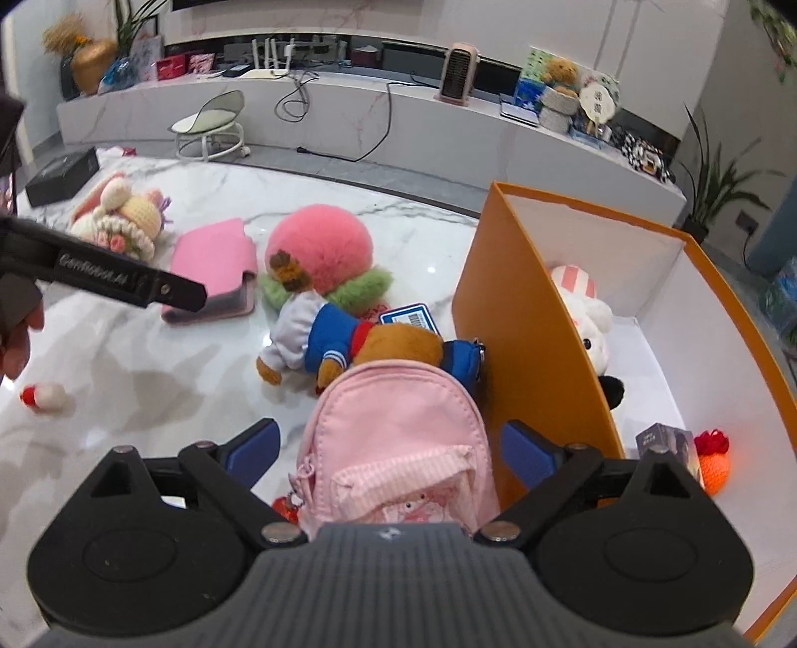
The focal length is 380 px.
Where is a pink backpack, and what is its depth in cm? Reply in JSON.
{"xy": [399, 439], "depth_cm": 15.8}
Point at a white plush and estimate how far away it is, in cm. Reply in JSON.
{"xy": [587, 318], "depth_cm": 22.0}
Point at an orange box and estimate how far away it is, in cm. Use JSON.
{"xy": [527, 318], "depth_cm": 17.9}
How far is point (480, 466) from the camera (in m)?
0.154
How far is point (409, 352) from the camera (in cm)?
20.1
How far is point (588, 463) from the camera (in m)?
0.079
